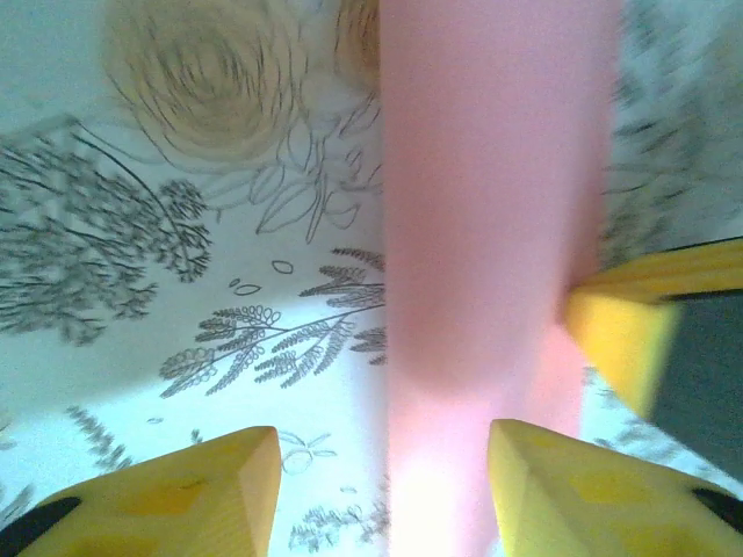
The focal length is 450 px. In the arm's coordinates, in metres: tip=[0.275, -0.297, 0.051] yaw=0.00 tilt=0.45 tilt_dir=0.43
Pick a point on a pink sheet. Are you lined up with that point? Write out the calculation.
Pink sheet: at (496, 86)
Spot straight below the gripper: (330, 371)
Error right in the image ≈ 0.049 m
Error up in the image ≈ 0.075 m
Image right, in the arm's axes = (cos(yaw), sin(yaw)) = (cos(0.00), sin(0.00)) = (1.000, 0.000)
Image up, in the arm's axes = (-sin(yaw), cos(yaw)) = (0.000, 1.000)
Move = error right * image right + error up * image up = 0.049 * (1.000, 0.000) + 0.075 * (0.000, 1.000) = (0.049, 0.075) m
New position = tip + move = (0.275, -0.297) + (0.049, 0.075) = (0.324, -0.222) m
Length of the move = sqrt(0.049^2 + 0.075^2) = 0.090 m
Lined up (within 0.02 m)? 0.090 >= 0.02, so no
